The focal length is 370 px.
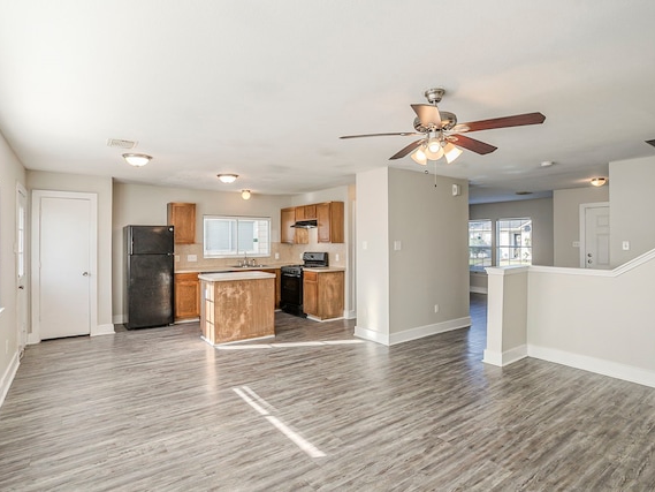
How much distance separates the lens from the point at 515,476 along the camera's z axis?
7.54 ft

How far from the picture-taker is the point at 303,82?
94.1 inches

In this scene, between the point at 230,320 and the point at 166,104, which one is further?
the point at 230,320

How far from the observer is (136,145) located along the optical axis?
387cm

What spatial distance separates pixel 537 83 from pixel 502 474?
249cm

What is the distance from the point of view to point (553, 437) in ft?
9.06

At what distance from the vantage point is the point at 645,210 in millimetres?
4820

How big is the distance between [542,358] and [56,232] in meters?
6.79

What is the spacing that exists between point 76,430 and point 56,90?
2487 mm

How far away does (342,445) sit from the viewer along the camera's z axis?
2.61 m

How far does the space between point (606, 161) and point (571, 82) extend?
3.24 m

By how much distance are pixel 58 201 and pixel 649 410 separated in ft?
24.0

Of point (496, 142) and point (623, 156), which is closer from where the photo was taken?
point (496, 142)

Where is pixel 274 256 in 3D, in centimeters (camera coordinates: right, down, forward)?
(-119, 23, 826)

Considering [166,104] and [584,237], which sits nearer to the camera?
[166,104]

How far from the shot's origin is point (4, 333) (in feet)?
11.6

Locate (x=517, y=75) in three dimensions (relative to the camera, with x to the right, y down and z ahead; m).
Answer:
(1.18, -1.06, 2.34)

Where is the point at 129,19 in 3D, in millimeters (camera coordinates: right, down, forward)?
(-920, -1052, 1699)

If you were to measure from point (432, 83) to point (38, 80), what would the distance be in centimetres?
252

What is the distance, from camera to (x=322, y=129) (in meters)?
3.38

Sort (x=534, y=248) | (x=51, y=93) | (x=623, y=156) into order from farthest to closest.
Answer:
(x=534, y=248) > (x=623, y=156) > (x=51, y=93)

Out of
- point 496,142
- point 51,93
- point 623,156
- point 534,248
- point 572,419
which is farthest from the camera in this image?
point 534,248

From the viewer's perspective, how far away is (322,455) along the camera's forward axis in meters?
2.48
